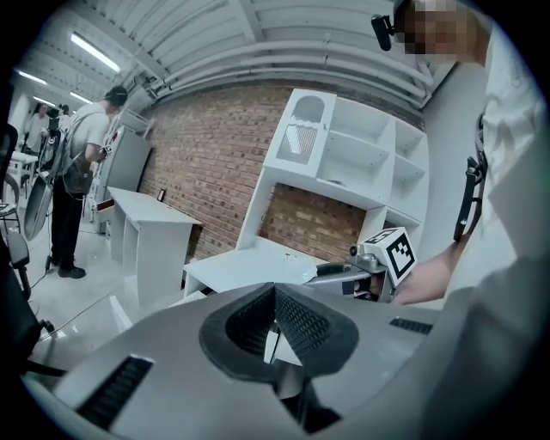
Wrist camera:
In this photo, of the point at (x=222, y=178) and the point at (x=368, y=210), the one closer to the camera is the point at (x=368, y=210).
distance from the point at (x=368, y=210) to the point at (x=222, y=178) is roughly 122.4 centimeters
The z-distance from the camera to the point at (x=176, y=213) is 111.6 centimeters.
